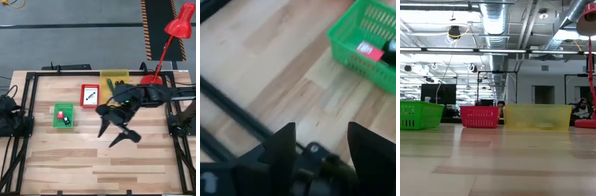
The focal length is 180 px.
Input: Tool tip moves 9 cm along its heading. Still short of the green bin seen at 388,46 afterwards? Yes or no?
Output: Yes.
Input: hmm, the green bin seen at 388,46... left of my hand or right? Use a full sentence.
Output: To center on the green bin seen at 388,46, the arm must translate right.
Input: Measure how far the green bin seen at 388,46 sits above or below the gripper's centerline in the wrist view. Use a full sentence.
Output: The gripper's vertical error to the green bin seen at 388,46, expressed in its own frame, is 4.0 cm up.
